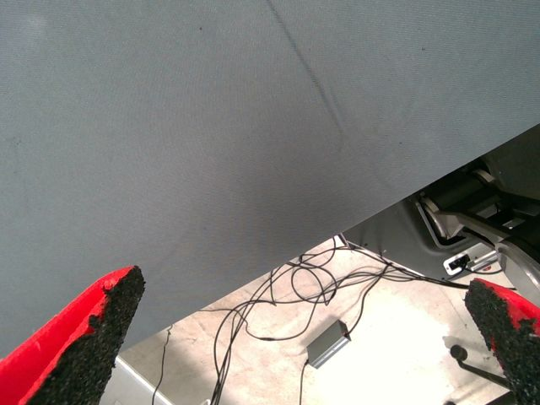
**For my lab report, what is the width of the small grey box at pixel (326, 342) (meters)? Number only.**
0.10

